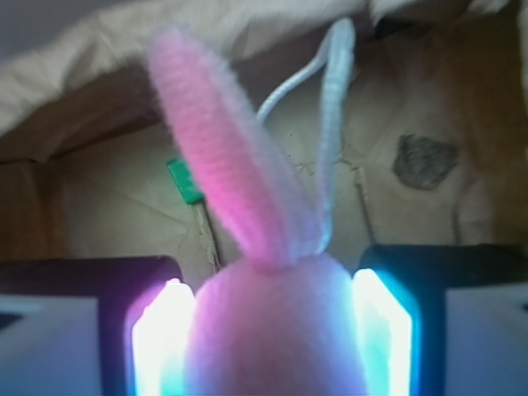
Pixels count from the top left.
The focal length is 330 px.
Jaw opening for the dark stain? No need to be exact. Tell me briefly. Around 3 cm, I'd say.
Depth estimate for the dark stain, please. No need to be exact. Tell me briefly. Close to 19 cm.
